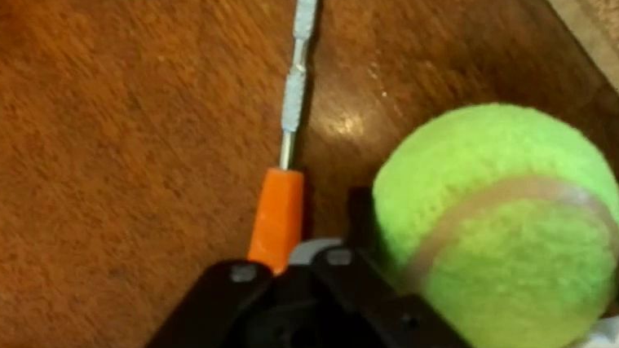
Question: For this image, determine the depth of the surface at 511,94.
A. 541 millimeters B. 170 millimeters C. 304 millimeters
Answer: B. 170 millimeters

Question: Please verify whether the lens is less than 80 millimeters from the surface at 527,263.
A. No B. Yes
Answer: A. No

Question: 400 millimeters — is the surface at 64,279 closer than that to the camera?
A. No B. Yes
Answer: B. Yes

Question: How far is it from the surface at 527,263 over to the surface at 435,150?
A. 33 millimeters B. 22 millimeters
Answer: A. 33 millimeters

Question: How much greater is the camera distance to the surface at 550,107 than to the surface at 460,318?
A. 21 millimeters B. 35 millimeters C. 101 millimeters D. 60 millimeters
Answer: B. 35 millimeters

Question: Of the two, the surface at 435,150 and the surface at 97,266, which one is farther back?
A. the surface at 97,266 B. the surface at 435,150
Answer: A. the surface at 97,266

